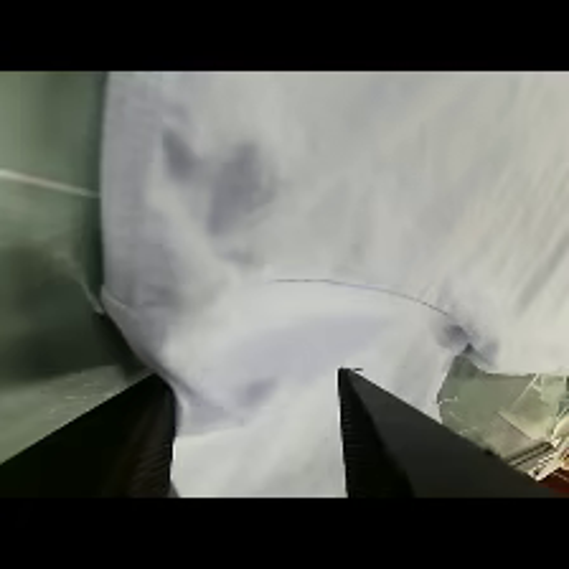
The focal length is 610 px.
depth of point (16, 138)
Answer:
roughly 11.0cm
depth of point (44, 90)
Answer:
roughly 10.8cm
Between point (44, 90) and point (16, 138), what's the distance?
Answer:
roughly 1.0cm
